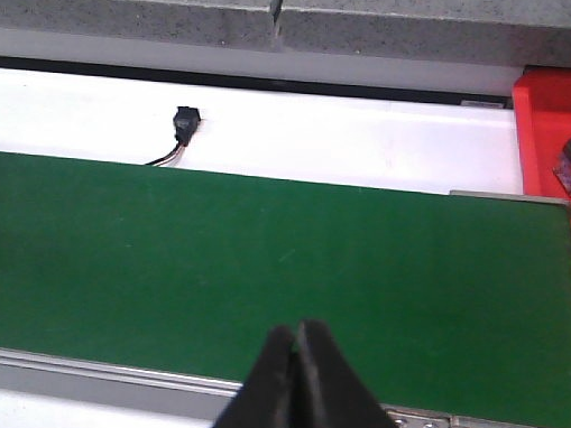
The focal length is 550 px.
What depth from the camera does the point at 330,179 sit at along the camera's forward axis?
0.476m

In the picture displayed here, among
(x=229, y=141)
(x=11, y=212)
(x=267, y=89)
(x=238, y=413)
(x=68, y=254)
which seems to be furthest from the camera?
(x=267, y=89)

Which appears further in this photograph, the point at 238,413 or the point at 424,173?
the point at 424,173

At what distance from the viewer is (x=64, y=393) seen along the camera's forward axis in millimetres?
360

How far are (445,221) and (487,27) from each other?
19.0 centimetres

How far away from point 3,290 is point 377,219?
0.237 m

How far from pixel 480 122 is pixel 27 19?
0.438 metres

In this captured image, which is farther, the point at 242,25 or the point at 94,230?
the point at 242,25

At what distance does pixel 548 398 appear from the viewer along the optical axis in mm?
284

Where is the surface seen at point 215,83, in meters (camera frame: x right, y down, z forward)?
(-0.070, -0.132, 0.562)

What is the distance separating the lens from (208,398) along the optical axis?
316mm

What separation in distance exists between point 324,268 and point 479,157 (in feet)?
0.721

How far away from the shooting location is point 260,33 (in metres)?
0.491

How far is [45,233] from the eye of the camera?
36.8 centimetres

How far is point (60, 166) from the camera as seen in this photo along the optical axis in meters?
0.403

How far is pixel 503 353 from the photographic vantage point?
0.300 m

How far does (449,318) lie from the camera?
0.314 metres

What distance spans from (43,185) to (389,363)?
266mm

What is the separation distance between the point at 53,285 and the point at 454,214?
257 mm

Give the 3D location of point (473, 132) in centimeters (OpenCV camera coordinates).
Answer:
(17.0, -7.3, 50.0)

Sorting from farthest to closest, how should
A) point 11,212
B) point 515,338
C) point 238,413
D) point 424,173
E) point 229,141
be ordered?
point 229,141
point 424,173
point 11,212
point 515,338
point 238,413

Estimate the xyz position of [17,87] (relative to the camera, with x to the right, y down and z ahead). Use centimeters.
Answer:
(-27.6, -13.0, 57.7)

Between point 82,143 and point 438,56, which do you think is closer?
point 438,56
